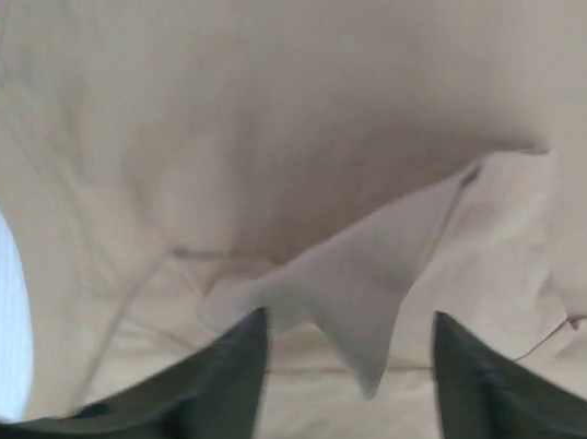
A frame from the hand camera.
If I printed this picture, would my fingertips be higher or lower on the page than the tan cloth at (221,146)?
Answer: lower
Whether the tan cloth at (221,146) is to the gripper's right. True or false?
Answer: false
